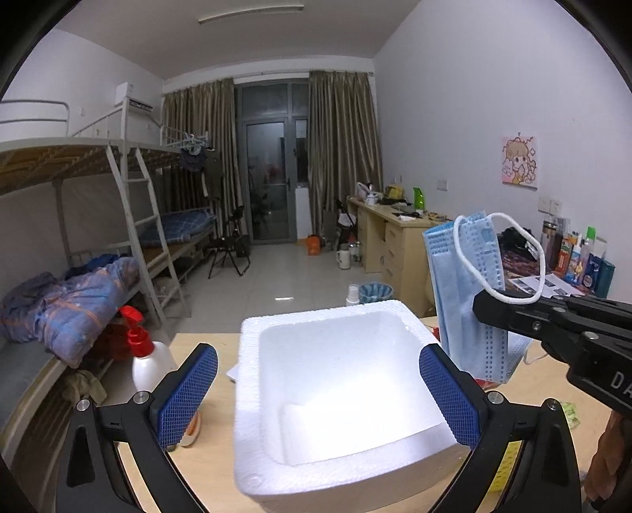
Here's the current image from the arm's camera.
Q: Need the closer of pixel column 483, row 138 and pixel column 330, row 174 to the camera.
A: That's pixel column 483, row 138.
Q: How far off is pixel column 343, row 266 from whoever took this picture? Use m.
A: Depth: 2.76 m.
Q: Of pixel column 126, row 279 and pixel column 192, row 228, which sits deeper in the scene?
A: Pixel column 192, row 228 is more distant.
